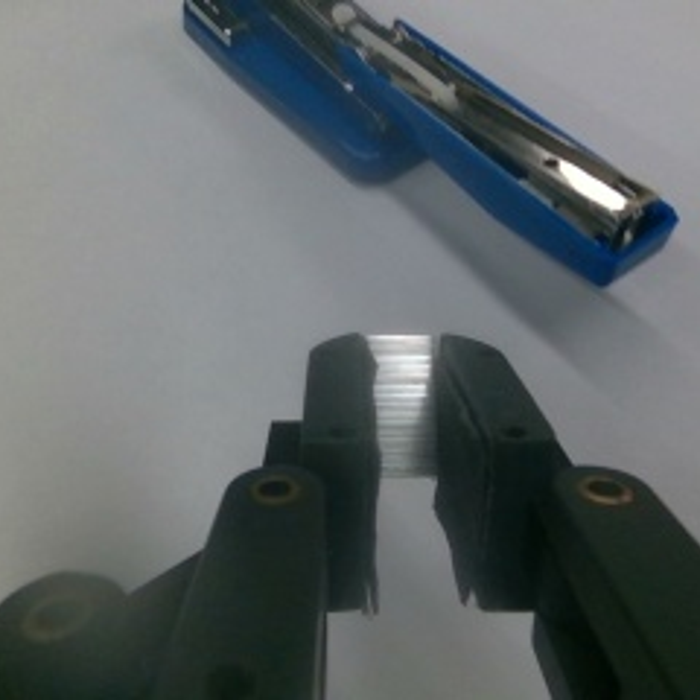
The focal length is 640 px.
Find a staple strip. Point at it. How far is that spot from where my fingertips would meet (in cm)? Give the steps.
Where the fingertips would meet: at (393, 386), depth ≈ 11.2 cm
Staple strip: at (403, 401), depth ≈ 9.4 cm
Forward = object depth - fingertip depth = 9.4 - 11.2 = -1.8 cm
Right of the fingertips ≈ 0.0 cm
Down from the fingertips ≈ 0.1 cm
Straight-line distance = sqrt(forward^2 + right^2 + down^2) = sqrt((-1.8)^2 + 0.0^2 + 0.1^2) = 1.8 cm
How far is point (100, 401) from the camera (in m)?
0.178
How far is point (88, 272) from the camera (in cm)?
20.3
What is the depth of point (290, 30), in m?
0.222
